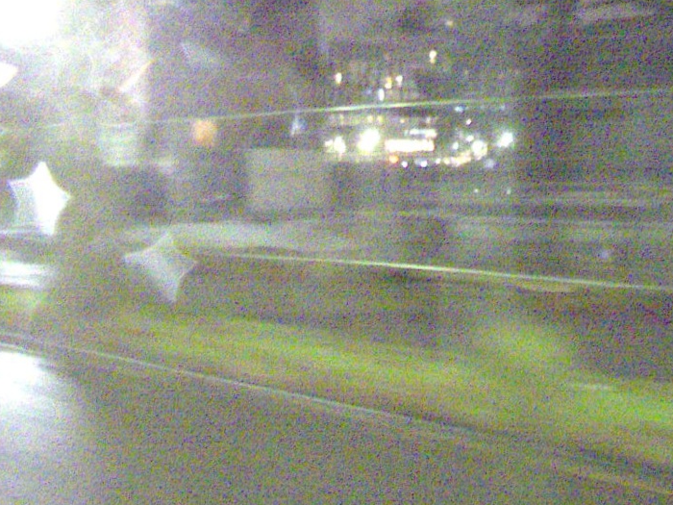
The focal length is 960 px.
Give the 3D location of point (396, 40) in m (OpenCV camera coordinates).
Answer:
(1.36, -4.61, 21.15)

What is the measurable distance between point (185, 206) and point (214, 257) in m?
0.92

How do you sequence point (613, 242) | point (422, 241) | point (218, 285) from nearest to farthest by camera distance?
point (218, 285) < point (613, 242) < point (422, 241)

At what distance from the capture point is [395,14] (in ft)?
69.3

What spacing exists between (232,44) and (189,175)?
26612mm

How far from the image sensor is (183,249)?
1297 cm

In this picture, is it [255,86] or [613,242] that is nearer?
[613,242]

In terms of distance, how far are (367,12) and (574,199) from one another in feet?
20.8

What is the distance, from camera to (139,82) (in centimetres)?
3573

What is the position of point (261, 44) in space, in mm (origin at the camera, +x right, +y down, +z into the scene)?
(-3096, -8458, 39697)

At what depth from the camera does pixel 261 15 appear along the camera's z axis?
39647 millimetres

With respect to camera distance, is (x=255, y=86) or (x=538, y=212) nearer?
(x=538, y=212)

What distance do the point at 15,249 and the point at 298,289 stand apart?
7446mm

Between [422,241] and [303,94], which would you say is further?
[303,94]

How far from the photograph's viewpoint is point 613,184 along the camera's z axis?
17899 mm

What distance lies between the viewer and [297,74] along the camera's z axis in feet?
136

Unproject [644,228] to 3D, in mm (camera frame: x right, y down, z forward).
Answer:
(6105, -468, 18836)

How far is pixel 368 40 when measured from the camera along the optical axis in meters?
21.4

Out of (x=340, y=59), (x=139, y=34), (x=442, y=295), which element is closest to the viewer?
(x=442, y=295)

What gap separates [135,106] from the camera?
36239 mm

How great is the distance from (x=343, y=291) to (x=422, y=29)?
13.1 m

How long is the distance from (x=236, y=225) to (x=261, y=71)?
18340 mm

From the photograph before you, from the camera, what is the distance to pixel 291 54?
41.1 m
